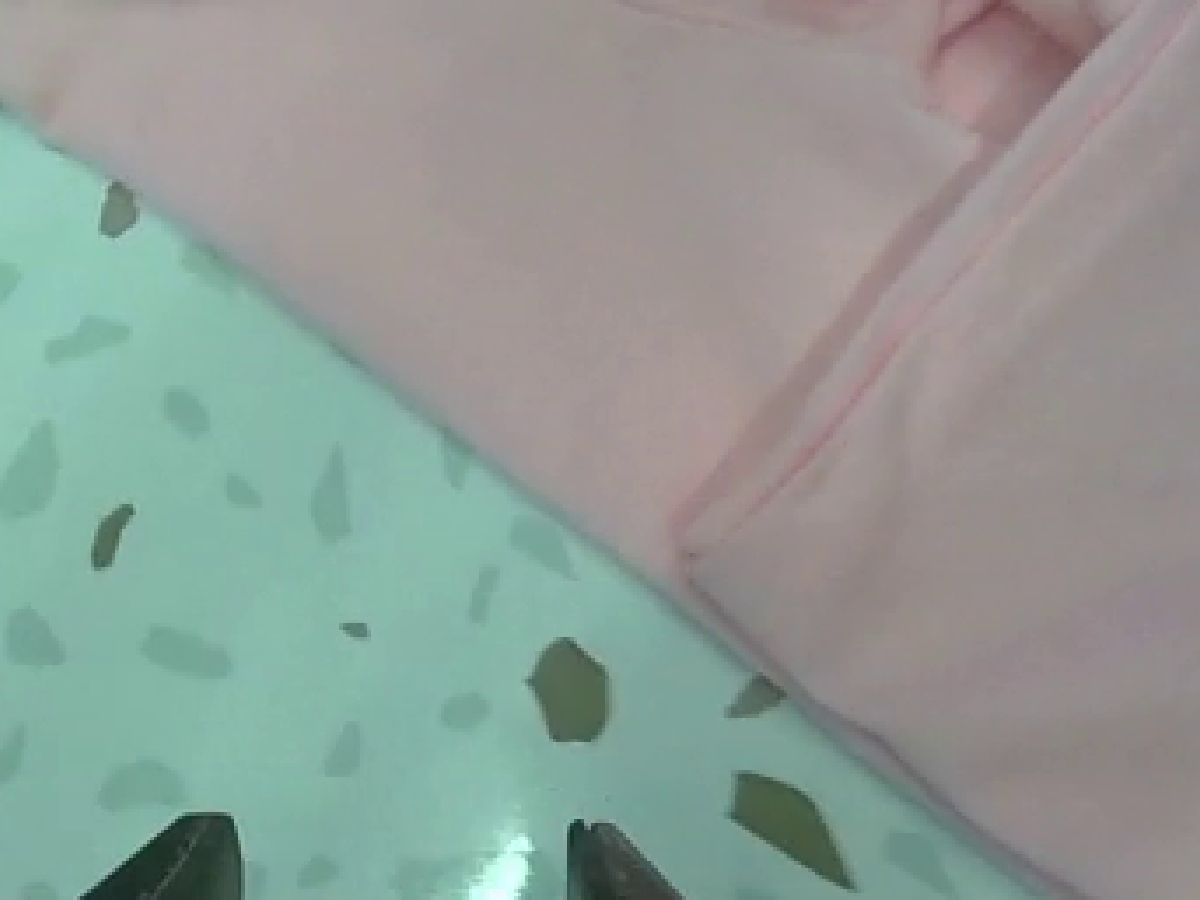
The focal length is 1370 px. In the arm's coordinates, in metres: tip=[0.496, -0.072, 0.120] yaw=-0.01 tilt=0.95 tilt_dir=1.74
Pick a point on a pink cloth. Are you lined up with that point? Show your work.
Pink cloth: at (967, 204)
Where the gripper would land if it went straight down: (551, 802)
Error right in the picture ≈ 0.074 m
Error up in the picture ≈ 0.104 m
Picture right, in the arm's axes = (cos(yaw), sin(yaw)) = (cos(-0.01), sin(-0.01)) = (1.000, -0.010)
Picture up, in the arm's axes = (-sin(yaw), cos(yaw)) = (0.010, 1.000)
Move = error right × picture right + error up × picture up = 0.074 × (1.000, -0.010) + 0.104 × (0.010, 1.000) = (0.075, 0.103) m
New position = tip + move = (0.496, -0.072) + (0.075, 0.103) = (0.571, 0.031) m
Length of the move = √(0.075² + 0.103²) = 0.127 m
Lined up (within 0.02 m)? 0.127 ≥ 0.02, so no
